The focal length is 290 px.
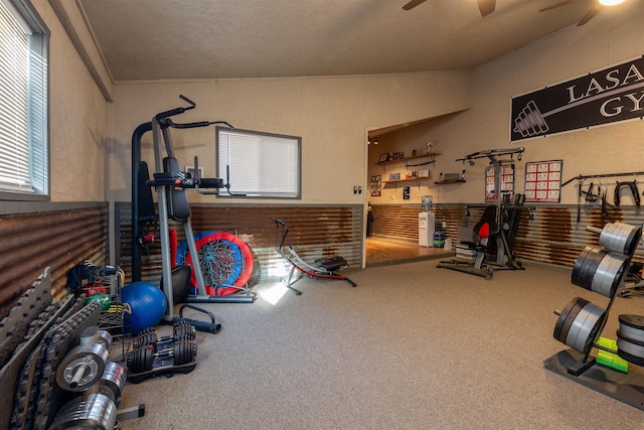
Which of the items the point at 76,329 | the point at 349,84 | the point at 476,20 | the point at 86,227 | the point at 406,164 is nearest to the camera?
the point at 76,329

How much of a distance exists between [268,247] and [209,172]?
1372 mm

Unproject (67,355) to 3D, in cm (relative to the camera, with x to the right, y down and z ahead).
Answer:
(-104, 58, 118)

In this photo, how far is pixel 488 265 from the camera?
5.31m

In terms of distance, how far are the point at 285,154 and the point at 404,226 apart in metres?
4.73

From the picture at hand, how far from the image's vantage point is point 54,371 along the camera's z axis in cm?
117

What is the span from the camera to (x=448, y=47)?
474 centimetres

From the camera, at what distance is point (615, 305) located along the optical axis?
344cm

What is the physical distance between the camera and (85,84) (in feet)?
9.10

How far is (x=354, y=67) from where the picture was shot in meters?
4.64

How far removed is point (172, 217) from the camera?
3111 mm

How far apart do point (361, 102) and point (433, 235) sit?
152 inches

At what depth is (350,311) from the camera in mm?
3182

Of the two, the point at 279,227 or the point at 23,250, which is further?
the point at 279,227

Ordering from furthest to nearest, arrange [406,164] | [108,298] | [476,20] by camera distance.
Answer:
[406,164] > [476,20] > [108,298]

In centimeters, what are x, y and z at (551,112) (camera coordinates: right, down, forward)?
(412, -184, 519)

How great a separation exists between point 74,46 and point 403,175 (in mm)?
7230

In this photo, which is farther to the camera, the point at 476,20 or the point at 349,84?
the point at 349,84

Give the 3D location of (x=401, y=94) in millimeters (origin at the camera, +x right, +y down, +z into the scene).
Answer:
(1486, -2243, 5387)

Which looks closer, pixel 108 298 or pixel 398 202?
pixel 108 298

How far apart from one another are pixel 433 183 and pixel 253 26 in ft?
18.7

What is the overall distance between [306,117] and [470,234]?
3.66 m

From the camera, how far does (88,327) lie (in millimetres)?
1376
